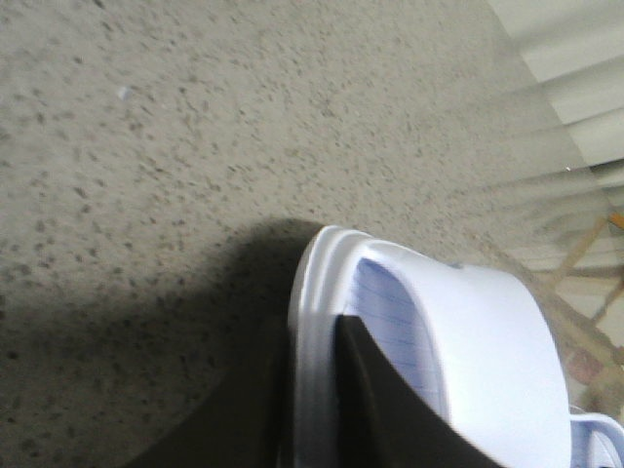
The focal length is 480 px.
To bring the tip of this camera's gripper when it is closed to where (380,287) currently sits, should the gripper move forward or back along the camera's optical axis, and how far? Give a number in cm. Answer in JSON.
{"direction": "forward", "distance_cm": 4.1}

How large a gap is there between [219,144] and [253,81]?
0.033 metres

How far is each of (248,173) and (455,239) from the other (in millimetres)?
179

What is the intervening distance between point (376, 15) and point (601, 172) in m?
0.753

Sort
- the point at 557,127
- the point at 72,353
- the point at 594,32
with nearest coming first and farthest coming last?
the point at 72,353, the point at 594,32, the point at 557,127

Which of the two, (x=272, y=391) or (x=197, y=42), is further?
(x=197, y=42)

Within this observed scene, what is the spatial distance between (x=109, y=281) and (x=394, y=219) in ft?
0.503

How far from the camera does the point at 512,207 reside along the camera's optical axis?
1.346 feet

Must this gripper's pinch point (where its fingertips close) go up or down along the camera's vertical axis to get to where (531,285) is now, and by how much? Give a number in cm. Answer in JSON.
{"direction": "down", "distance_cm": 2.8}

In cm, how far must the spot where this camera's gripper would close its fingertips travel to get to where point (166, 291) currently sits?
4.4

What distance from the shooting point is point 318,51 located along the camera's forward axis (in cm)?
21.1

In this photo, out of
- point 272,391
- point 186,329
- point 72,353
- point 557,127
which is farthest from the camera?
point 557,127

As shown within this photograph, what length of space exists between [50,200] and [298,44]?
0.407ft

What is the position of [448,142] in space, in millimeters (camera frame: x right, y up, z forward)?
(90, 48, 319)

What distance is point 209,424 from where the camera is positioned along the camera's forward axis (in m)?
0.070

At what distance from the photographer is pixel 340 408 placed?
3.79 inches

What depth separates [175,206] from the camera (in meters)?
0.138

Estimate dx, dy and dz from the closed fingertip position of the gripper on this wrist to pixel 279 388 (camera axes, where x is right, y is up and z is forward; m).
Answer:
(-0.006, 0.001, -0.029)

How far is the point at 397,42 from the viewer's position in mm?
279

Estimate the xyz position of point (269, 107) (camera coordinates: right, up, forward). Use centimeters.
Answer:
(-1.6, 4.0, 17.9)

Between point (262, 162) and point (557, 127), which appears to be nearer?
point (262, 162)

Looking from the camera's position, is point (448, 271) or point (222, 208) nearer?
point (222, 208)

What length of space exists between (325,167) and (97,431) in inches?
4.96

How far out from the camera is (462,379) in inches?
6.06

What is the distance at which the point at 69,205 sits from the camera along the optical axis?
0.115 meters

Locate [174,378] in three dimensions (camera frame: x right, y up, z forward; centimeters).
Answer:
(-3.7, -4.4, 12.9)

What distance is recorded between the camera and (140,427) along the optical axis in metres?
0.120
